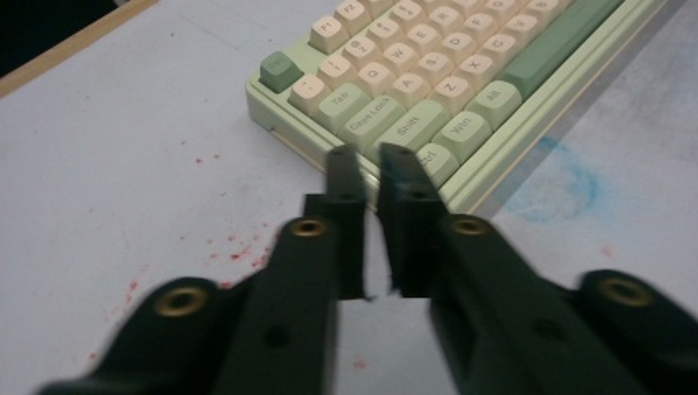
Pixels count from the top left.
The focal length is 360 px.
I need to know which is nearer the camera, pixel (27, 285) or pixel (395, 175). -> pixel (395, 175)
How far does pixel (519, 145) lie from the point of view of this shot? In centimeters, please. -> 16.1 centimeters
Is pixel (186, 219) or is pixel (476, 101) the farther one from the camera? -> pixel (186, 219)
In this picture, how far from the camera is pixel (585, 97)? In centimeters, please. -> 18.6 centimeters
Tell me how far it is between pixel (519, 145) and pixel (585, 97). In centimeters, please. -> 6.0 centimeters
How far is pixel (27, 285) to pixel (186, 219)? In centimeters, please. -> 9.4 centimeters
Estimate the camera's range to pixel (83, 295). In centimeters, please. -> 18.4 centimeters
Based on this photo, what's the distance between pixel (395, 175) and pixel (476, 101)? In centimeters, please. -> 9.0 centimeters
